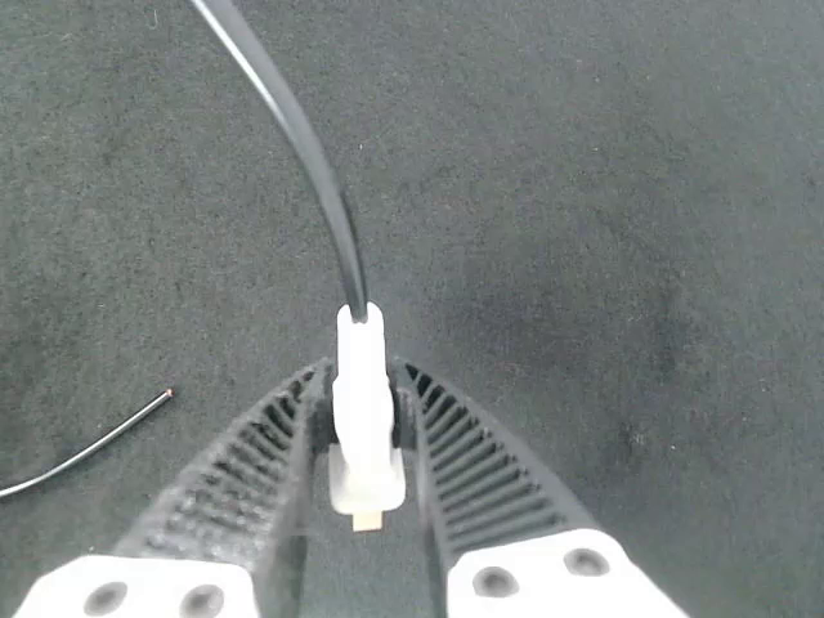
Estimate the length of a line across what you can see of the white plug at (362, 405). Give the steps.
Real size ≈ 4.7 cm
Endpoints: (359, 324), (369, 528)
Size in pixels = √((369 - 359)² + (528 - 324)²) = 204 px
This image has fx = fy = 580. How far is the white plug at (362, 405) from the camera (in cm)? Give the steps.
Depth = focal length · real size / size in pixels = 580 · 4.7 / 204 = 13.4 cm
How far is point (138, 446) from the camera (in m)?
0.198
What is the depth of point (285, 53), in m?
0.240
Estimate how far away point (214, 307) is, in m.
0.212
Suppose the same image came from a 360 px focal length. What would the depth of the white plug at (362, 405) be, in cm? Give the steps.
Depth = focal length · real size / size in pixels = 360 · 4.7 / 204 = 8.3 cm
